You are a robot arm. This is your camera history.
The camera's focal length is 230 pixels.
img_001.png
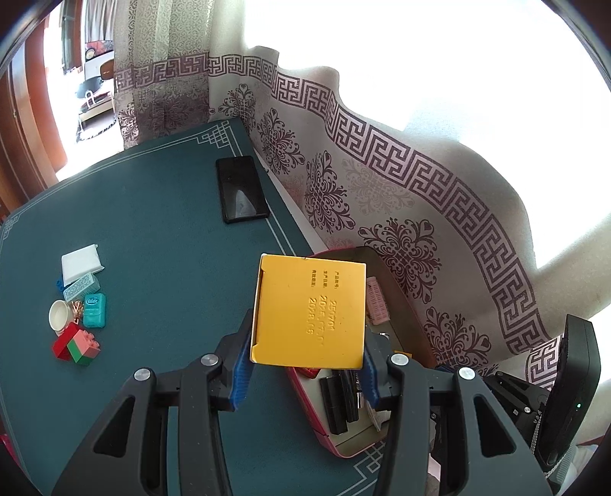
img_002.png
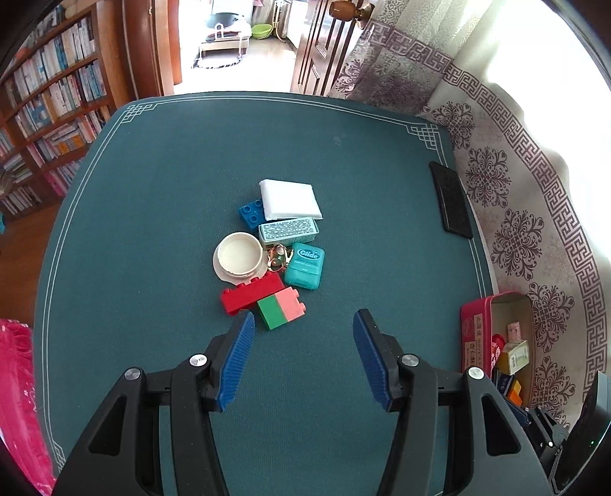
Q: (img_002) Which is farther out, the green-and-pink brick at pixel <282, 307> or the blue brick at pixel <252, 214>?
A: the blue brick
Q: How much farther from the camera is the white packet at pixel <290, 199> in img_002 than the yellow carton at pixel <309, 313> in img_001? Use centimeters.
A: 18.6 cm
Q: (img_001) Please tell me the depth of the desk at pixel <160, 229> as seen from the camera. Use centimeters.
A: 32.9 cm
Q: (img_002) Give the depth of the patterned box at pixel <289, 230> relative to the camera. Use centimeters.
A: 26.4 cm
